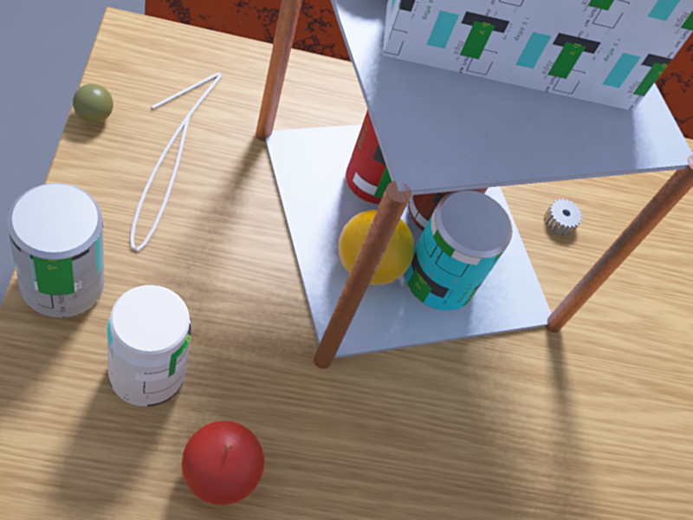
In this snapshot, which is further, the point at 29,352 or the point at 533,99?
the point at 29,352

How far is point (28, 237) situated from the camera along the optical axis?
70.3 cm

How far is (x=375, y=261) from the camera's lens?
0.659 m

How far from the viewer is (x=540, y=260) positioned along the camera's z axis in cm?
94.1

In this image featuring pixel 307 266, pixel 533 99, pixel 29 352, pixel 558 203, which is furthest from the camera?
pixel 558 203

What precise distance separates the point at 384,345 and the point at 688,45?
780 mm

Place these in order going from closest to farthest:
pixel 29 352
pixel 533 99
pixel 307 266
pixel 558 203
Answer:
pixel 533 99 → pixel 29 352 → pixel 307 266 → pixel 558 203

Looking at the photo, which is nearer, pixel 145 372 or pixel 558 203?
pixel 145 372

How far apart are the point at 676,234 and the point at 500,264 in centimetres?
23.3

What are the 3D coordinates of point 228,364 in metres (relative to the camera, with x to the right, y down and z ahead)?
(-0.107, 0.095, 0.803)

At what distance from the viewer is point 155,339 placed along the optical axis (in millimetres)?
683

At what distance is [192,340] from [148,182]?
177mm

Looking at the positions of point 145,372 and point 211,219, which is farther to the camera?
point 211,219

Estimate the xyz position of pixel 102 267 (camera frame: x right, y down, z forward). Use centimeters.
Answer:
(-21.4, 0.6, 77.7)

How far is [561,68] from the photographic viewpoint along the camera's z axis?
657mm

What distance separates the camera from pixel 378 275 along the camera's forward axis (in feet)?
2.727

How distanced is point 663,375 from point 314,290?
0.366m

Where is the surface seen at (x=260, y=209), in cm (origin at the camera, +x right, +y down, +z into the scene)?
(-8.8, -5.1, 89.8)

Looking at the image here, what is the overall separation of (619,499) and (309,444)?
29.3 centimetres

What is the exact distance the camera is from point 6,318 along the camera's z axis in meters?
0.781

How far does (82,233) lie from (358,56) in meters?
0.264

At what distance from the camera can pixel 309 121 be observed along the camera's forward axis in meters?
0.972

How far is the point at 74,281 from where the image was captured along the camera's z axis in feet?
2.431
